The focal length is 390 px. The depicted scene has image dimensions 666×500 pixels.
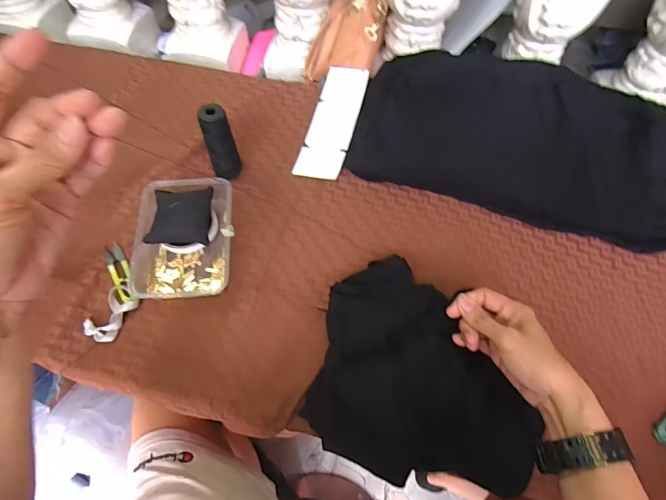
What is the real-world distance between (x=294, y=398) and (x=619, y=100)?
2.235 feet

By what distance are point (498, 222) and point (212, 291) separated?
0.413 m

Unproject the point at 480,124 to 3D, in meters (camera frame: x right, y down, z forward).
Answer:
(0.227, -0.194, 0.603)

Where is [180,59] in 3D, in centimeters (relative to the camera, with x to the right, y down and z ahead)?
(-30.1, -37.7, 77.6)

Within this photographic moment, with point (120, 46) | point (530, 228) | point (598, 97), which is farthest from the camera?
point (120, 46)

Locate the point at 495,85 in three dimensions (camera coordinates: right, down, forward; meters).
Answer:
(0.262, -0.266, 0.632)

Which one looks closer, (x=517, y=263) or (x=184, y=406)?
(x=184, y=406)

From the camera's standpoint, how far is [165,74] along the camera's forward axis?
70.3 centimetres

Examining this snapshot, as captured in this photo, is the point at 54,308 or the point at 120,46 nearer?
the point at 54,308

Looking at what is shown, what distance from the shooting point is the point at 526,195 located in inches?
22.98

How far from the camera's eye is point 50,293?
497mm

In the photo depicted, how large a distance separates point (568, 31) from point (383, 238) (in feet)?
1.401

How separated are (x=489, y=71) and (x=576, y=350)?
453 mm

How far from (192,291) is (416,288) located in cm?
28.6

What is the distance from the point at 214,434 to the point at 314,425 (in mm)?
277

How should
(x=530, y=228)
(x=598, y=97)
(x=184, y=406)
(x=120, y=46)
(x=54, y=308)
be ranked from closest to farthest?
(x=184, y=406) < (x=54, y=308) < (x=530, y=228) < (x=598, y=97) < (x=120, y=46)

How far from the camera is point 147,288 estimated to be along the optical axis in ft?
1.662

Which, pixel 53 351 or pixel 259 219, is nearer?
pixel 53 351

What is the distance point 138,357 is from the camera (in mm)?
465

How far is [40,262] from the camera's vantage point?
237 millimetres

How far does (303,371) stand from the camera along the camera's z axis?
467mm

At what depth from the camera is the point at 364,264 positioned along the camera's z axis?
54.0 centimetres

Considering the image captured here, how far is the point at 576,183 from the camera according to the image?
23.17 inches
